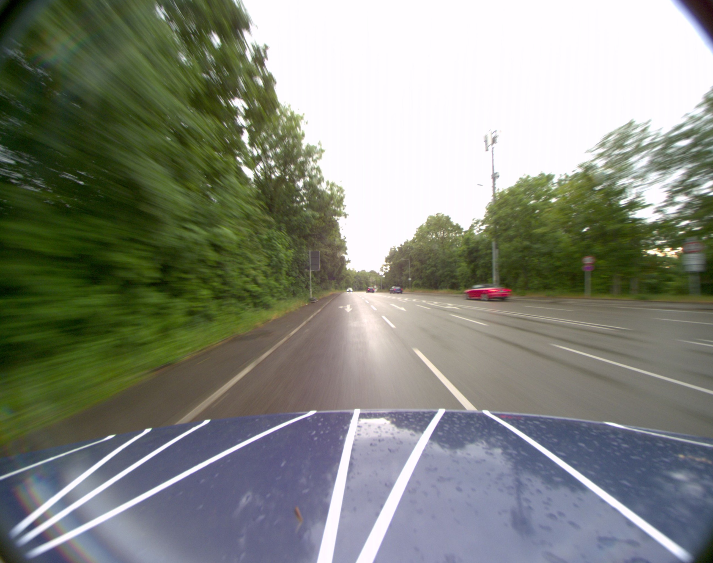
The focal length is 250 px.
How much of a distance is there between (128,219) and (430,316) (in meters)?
10.9

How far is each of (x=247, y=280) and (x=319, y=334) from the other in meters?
4.02

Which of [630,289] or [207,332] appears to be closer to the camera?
[207,332]

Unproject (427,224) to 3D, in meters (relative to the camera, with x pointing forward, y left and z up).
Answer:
(52.01, -14.51, 12.44)

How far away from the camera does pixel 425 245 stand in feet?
141

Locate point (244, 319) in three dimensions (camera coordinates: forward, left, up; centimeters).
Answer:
(832, 376, -116)

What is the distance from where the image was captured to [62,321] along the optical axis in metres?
3.33

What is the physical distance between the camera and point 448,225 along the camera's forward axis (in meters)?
41.9

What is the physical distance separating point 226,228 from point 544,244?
2681 cm

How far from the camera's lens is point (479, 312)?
1285 cm

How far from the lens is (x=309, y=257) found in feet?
66.8

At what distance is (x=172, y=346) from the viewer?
556 cm

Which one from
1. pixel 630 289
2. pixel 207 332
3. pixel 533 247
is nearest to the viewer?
pixel 207 332

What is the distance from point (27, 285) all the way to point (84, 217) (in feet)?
7.22

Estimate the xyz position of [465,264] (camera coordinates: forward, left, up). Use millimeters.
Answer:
(35200, -15185, 2737)

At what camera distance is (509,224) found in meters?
22.4

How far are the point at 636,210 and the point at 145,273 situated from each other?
74.5ft

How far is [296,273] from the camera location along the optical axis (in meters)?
20.3

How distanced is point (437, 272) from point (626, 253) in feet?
90.5

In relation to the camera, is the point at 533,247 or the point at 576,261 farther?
the point at 533,247

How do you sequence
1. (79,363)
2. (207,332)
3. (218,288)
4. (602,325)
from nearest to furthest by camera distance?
1. (79,363)
2. (207,332)
3. (218,288)
4. (602,325)

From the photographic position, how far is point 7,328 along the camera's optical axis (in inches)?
121

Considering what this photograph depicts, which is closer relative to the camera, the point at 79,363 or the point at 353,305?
the point at 79,363
